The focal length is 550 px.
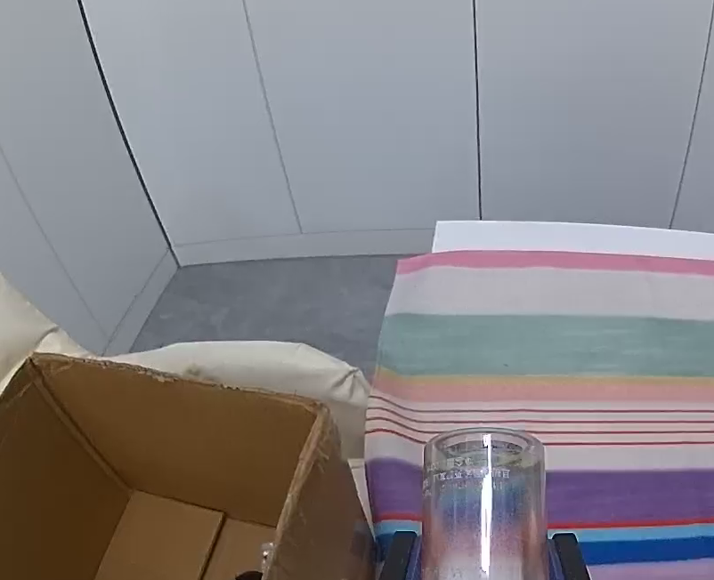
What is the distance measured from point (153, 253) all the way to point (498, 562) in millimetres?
1554

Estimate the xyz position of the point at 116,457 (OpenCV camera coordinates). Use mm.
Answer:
(-247, 150, 492)

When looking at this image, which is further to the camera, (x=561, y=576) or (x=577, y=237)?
(x=577, y=237)

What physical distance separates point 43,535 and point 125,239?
3.552 ft

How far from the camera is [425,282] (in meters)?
0.643

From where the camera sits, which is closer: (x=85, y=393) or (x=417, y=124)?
(x=85, y=393)

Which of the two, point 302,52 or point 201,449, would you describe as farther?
point 302,52

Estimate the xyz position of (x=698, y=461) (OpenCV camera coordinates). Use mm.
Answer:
(303, 145, 401)

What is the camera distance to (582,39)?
95.9 cm

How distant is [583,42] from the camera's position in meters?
0.962

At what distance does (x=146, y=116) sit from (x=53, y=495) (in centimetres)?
110.0

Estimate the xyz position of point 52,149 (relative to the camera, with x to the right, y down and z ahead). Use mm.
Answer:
(-711, -357, 1098)

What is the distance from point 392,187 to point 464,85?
31.4cm

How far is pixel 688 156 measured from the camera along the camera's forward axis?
1.047 m

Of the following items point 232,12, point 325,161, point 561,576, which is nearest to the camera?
point 561,576

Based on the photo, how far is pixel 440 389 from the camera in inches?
20.46

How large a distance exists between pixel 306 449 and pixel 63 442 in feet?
0.991

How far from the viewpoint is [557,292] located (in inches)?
23.39

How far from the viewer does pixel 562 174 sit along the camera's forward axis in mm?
1175

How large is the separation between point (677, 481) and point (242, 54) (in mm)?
1168

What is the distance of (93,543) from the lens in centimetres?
47.8

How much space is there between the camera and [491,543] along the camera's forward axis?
0.107m

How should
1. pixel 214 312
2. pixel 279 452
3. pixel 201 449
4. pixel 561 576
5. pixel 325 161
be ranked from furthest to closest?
1. pixel 214 312
2. pixel 325 161
3. pixel 201 449
4. pixel 279 452
5. pixel 561 576
